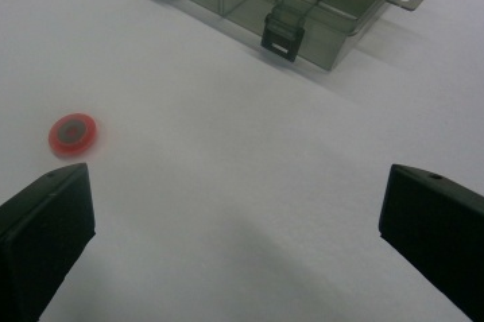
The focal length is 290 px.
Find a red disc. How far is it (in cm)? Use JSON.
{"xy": [73, 130], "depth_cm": 18.0}
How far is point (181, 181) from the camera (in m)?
0.168
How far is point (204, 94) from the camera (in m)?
0.197
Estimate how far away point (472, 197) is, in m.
0.069
